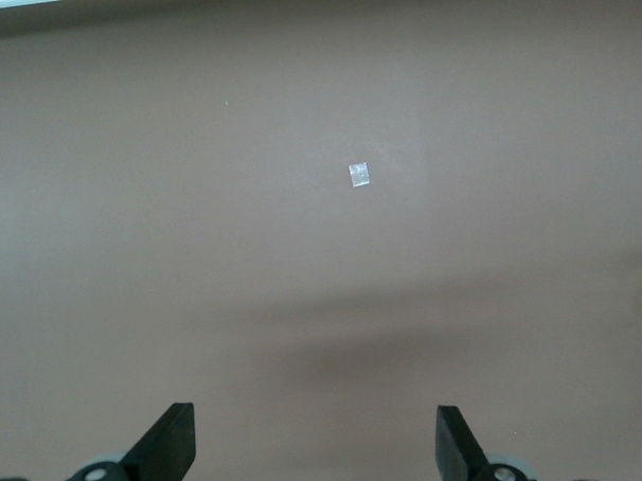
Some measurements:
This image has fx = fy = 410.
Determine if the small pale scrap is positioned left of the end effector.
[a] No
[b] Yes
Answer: a
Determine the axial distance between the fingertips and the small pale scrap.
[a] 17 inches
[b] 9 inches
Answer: a
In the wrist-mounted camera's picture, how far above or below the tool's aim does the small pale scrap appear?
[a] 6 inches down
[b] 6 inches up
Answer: b
